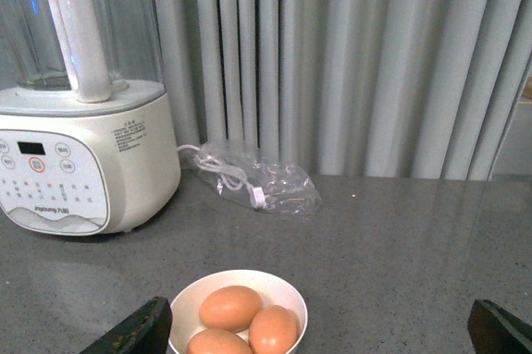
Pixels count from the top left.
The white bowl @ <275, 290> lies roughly 25.8 cm from the fingertips.
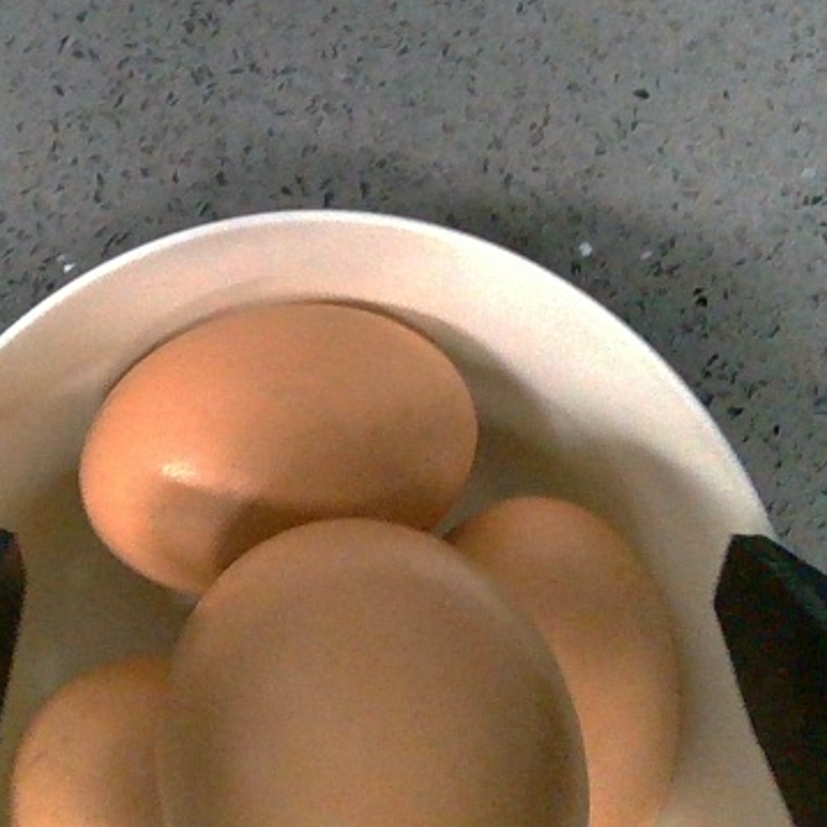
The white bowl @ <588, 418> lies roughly 4.8 cm from the fingertips.
